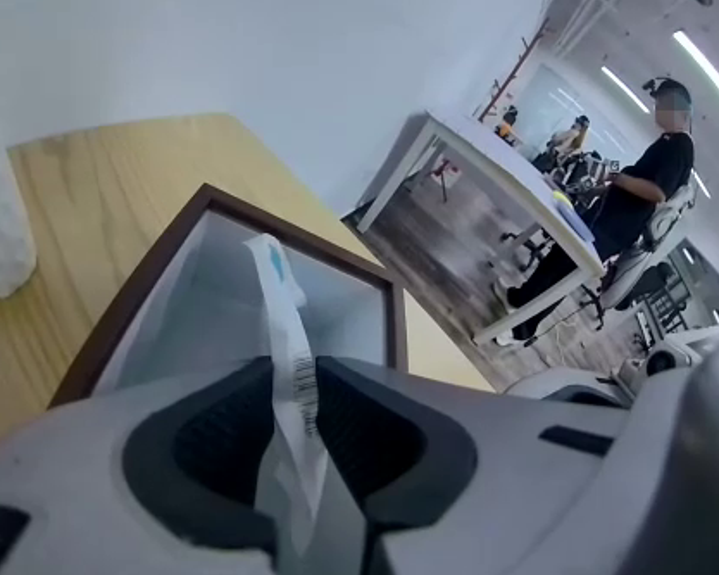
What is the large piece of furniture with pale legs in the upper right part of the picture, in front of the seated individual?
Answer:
It is a white table.
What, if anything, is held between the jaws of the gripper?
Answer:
The gripper is holding a thin, mostly white item that resembles a packet and bears a barcode.
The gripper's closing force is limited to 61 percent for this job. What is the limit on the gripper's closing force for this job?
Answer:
The closing force is limited to 61 percent.
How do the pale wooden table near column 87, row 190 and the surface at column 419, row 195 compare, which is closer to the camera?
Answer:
pale wooden table near column 87, row 190
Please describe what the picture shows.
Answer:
The picture shows a gripper holding a thin white item above a dark-rimmed box on a wooden surface, with people seated in a bright room in the background.
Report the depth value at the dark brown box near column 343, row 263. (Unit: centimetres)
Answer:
14.3
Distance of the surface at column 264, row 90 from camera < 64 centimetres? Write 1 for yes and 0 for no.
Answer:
1
